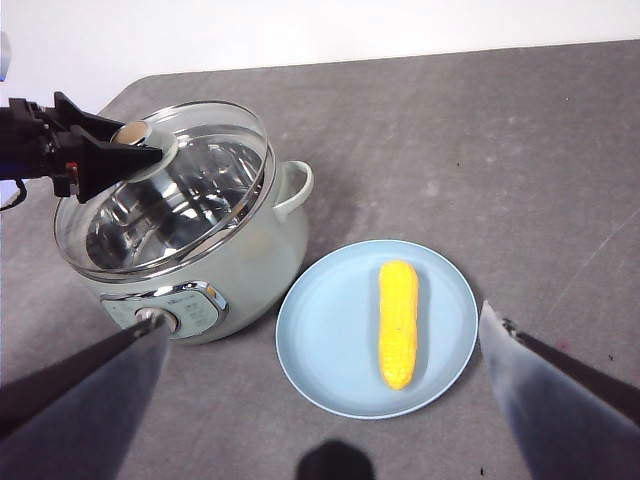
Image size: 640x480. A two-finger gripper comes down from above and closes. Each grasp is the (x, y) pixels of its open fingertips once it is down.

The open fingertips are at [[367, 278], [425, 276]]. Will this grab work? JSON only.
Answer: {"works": false, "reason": "off_balance"}

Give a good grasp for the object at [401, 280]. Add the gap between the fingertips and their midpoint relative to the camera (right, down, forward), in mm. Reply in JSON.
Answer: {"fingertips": [[373, 330], [429, 327]], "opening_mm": 55, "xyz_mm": [72, 89, 440]}

